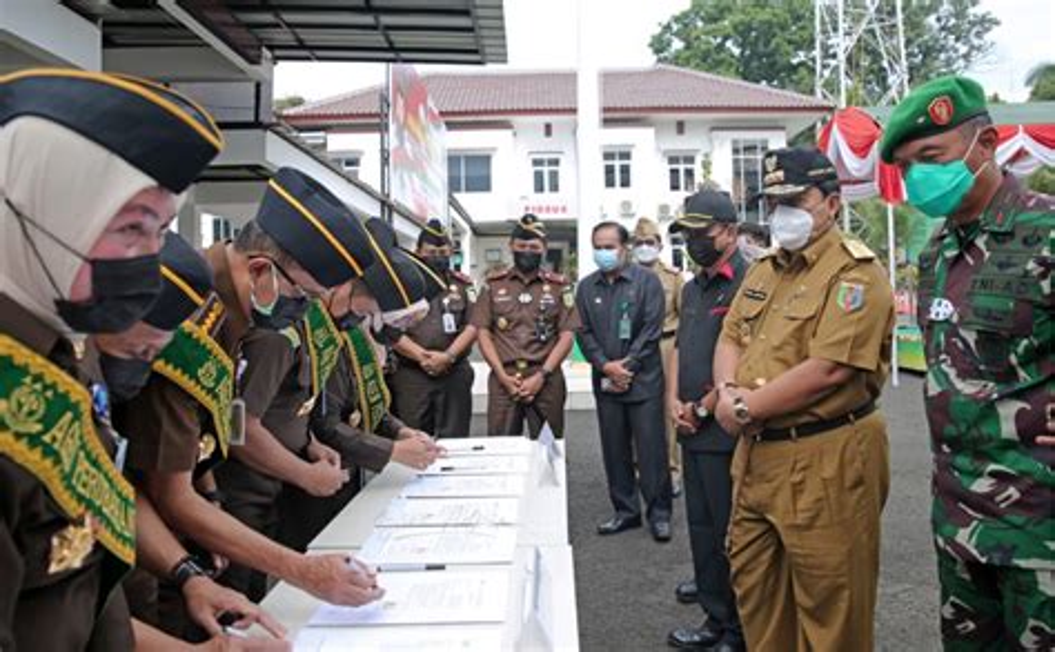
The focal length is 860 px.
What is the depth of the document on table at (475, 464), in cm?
273.5
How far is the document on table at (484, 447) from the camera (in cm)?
312.9
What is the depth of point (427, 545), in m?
1.840
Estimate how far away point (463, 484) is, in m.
2.424
